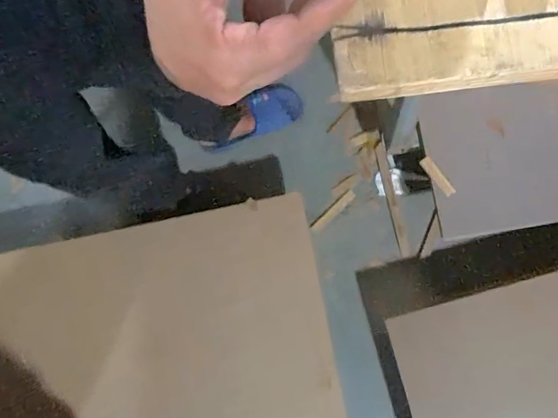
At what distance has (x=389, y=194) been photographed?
39.61 inches

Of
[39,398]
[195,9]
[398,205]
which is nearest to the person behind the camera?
[195,9]

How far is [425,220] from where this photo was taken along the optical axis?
969 mm

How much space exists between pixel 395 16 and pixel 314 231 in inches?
32.77

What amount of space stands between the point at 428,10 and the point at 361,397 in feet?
2.84

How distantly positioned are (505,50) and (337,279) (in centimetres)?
82.9

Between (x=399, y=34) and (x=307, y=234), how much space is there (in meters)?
0.84

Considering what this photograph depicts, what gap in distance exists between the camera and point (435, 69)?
0.21m

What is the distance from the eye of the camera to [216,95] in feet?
0.77

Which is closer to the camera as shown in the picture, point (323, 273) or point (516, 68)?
point (516, 68)

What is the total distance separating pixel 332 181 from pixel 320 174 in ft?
0.11

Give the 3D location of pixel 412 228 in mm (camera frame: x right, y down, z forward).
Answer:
(308, 46, 980)

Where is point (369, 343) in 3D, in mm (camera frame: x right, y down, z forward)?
(200, 296, 946)

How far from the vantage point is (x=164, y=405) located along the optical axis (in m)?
0.94

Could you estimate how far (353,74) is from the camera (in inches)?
8.54

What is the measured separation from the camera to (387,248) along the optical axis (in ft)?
3.26

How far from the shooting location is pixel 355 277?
993 millimetres

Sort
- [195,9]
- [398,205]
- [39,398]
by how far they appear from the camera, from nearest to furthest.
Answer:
[195,9] → [39,398] → [398,205]

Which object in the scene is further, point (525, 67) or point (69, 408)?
point (69, 408)

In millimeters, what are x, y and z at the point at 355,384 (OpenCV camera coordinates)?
(165, 373, 923)

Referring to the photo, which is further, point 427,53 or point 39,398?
point 39,398

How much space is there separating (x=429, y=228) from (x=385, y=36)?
0.81m

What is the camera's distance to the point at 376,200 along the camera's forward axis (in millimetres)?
1016
